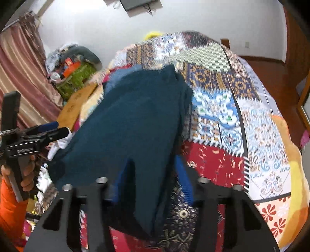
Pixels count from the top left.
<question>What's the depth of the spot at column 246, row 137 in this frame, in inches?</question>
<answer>8.0 inches</answer>
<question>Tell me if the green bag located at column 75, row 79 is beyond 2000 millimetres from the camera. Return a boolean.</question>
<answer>false</answer>
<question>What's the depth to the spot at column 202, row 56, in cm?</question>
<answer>42.8 centimetres</answer>
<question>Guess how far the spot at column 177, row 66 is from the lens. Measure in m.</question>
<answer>0.370 metres</answer>
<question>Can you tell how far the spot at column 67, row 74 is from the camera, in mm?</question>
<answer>1164 millimetres</answer>
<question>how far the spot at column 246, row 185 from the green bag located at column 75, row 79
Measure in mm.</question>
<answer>1773 millimetres</answer>
